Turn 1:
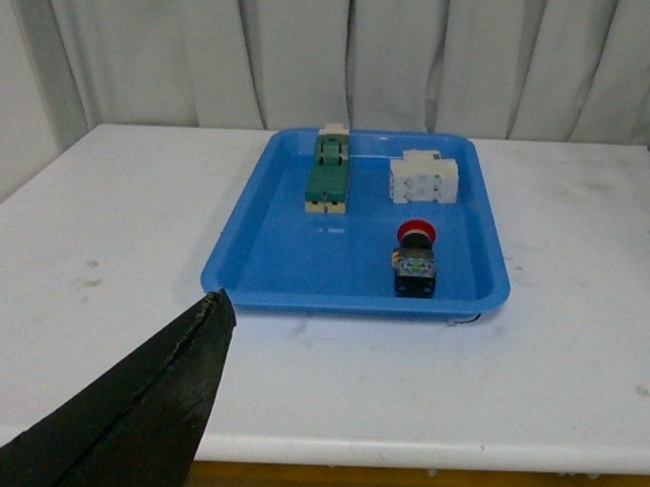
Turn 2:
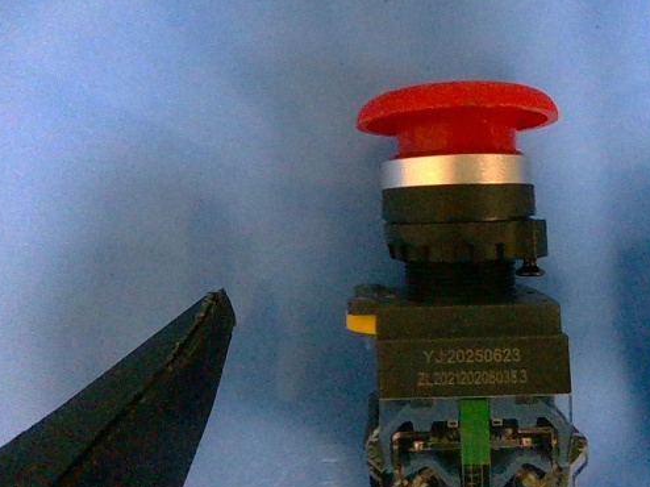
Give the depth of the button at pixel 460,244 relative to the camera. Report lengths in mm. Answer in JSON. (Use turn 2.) {"answer_mm": 87}
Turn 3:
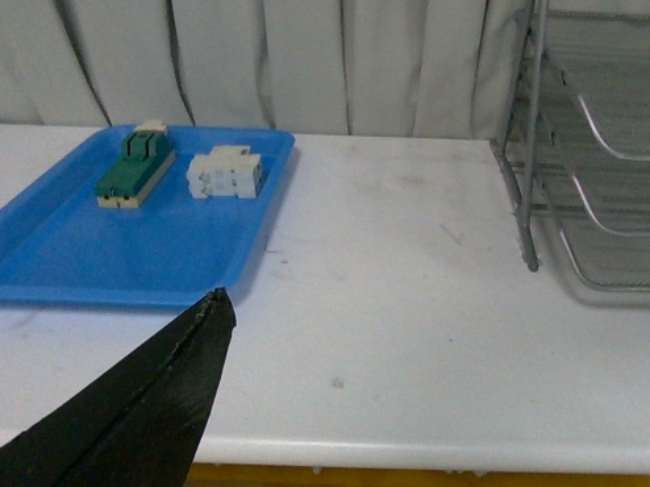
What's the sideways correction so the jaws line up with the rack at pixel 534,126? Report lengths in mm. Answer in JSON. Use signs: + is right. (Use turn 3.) {"right_mm": 137}
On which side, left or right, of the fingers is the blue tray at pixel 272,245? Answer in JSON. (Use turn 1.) {"answer": "left"}
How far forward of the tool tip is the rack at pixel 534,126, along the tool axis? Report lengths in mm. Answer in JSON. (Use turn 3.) {"answer_mm": 404}
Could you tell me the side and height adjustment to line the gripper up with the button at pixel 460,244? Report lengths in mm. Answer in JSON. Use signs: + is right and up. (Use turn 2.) {"right_mm": 3, "up_mm": 18}
